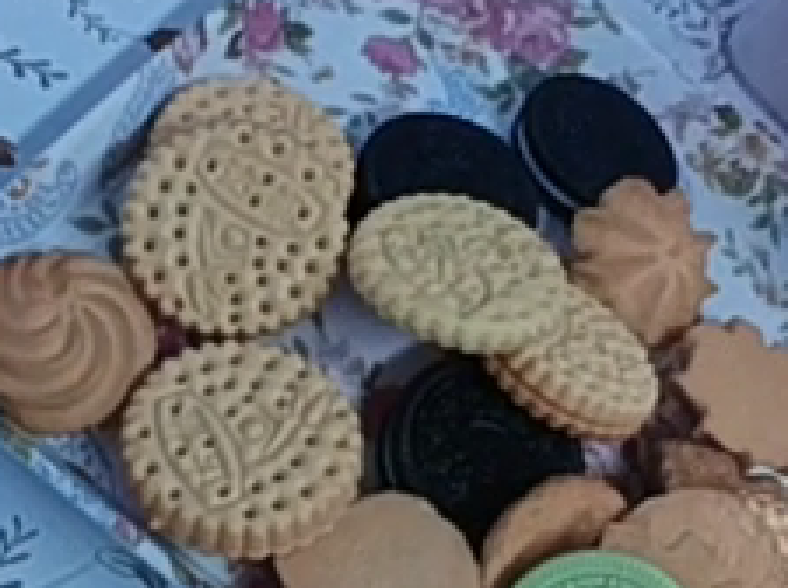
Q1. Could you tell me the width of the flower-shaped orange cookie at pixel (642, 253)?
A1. Approx. 37 mm.

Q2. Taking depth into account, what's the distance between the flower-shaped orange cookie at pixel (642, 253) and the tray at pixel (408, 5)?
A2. Approx. 99 mm.

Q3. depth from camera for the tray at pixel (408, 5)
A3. Approx. 315 mm.

